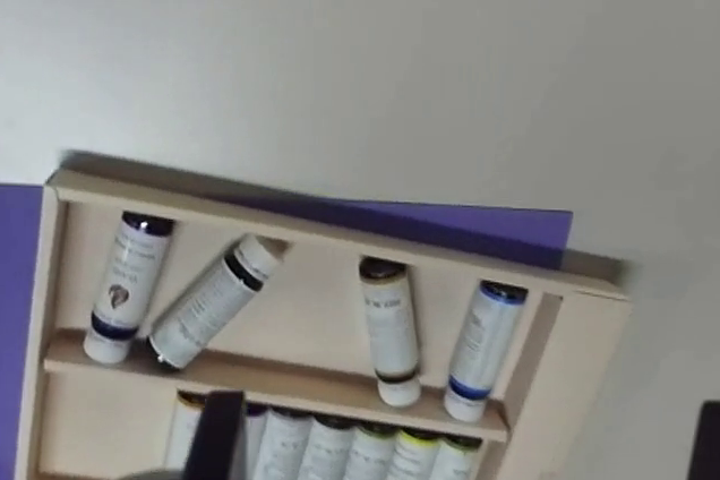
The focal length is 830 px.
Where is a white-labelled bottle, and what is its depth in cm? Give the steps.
Position in the image: (491, 318)
Edges: (457, 418), (504, 284)
Apparent size = √((504 - 457)² + (418 - 284)²) = 142 px
Physical size ≈ 7.7 cm
Depth = focal length × physical size / apparent size = 830 × 7.7 / 142 = 45.0 cm
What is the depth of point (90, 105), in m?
0.373
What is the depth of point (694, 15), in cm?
38.4
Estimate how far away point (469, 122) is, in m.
0.396
